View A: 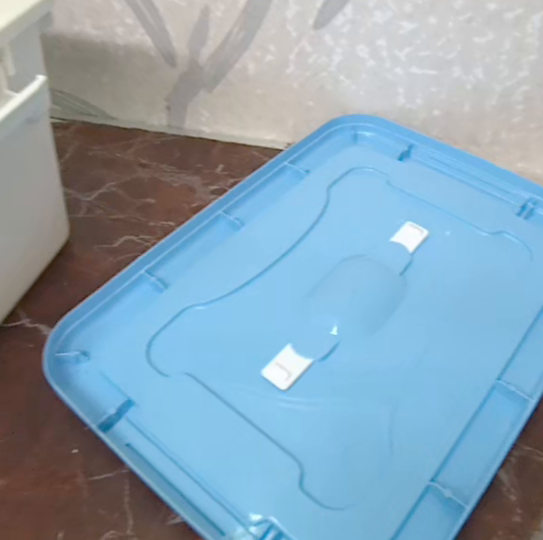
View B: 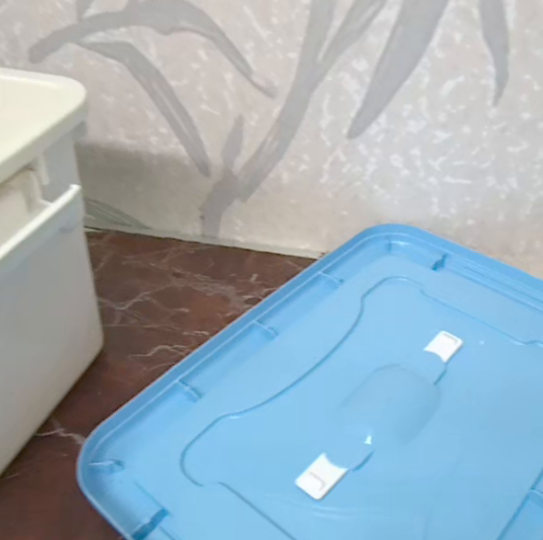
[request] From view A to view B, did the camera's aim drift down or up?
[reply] Up.
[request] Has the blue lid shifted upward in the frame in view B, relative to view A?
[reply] No.
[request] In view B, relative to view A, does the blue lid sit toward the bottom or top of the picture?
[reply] Bottom.
